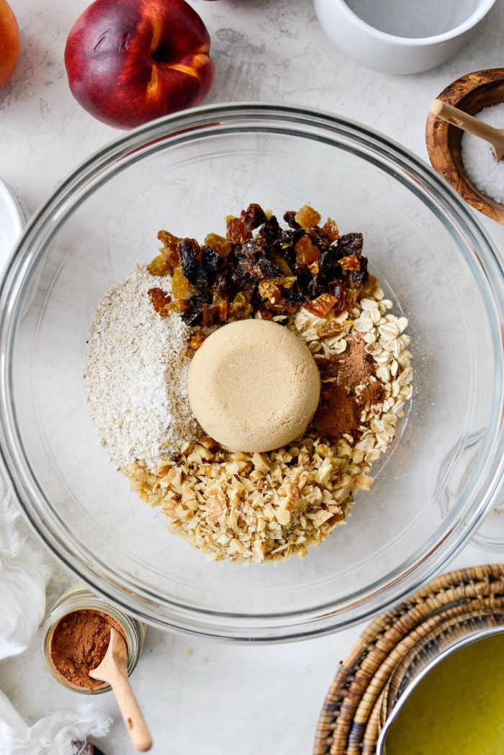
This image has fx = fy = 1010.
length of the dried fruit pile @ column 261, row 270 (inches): 4
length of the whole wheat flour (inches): 4
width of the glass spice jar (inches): 2
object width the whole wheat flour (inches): 2
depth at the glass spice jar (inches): 21
